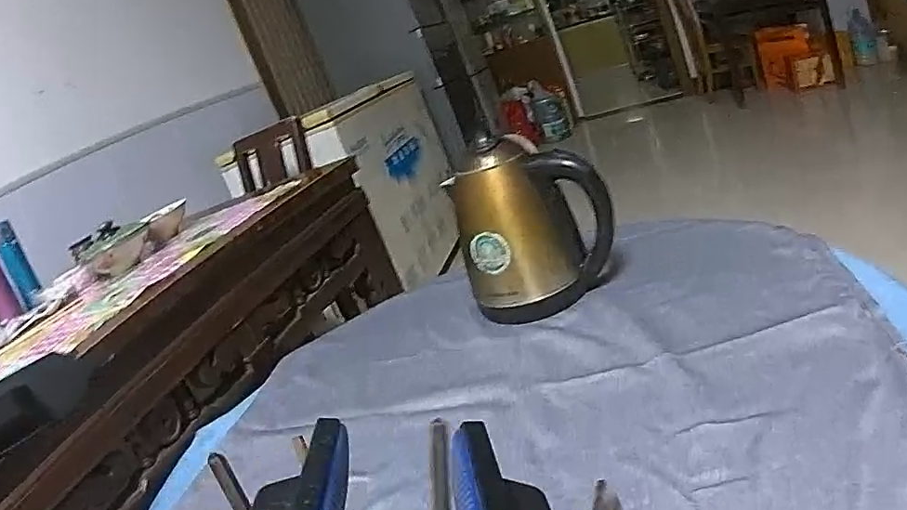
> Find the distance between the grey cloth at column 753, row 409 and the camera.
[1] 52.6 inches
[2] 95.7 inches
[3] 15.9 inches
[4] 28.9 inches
[3] 15.9 inches
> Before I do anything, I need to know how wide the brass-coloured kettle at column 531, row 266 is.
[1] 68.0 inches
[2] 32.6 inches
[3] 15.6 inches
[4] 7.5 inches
[4] 7.5 inches
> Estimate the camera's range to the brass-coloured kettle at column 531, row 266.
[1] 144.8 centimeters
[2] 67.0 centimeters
[2] 67.0 centimeters
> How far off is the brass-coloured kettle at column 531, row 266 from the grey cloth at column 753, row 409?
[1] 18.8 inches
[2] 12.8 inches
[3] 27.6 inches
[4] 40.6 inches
[2] 12.8 inches
